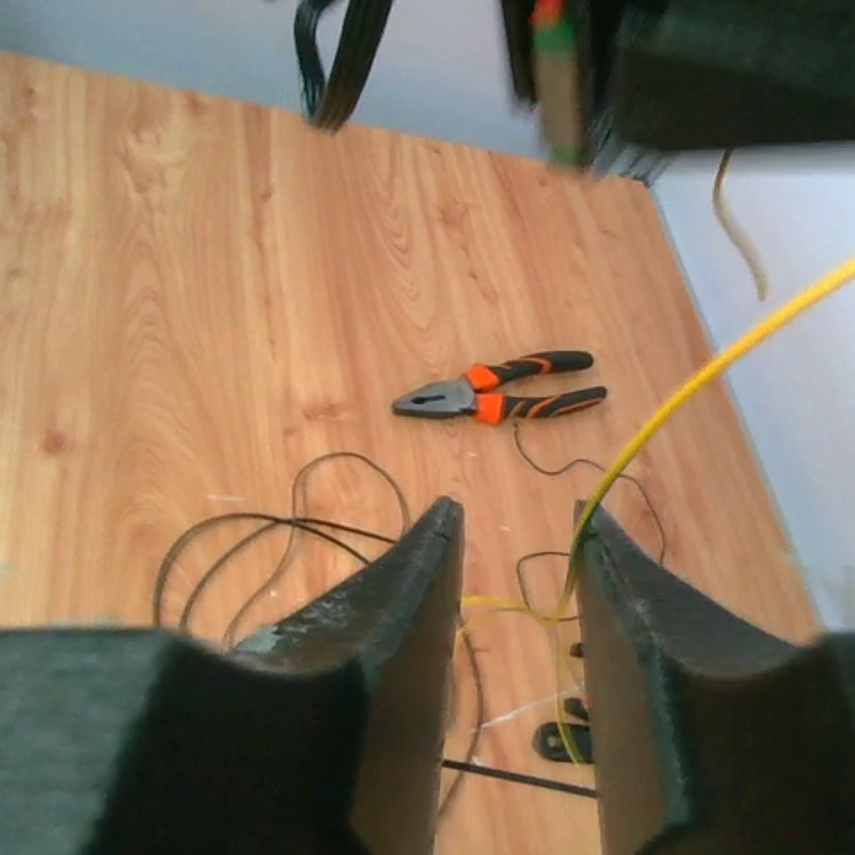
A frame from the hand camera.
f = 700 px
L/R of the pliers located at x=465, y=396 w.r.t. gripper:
Left
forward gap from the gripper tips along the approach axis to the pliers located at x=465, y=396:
295 millimetres
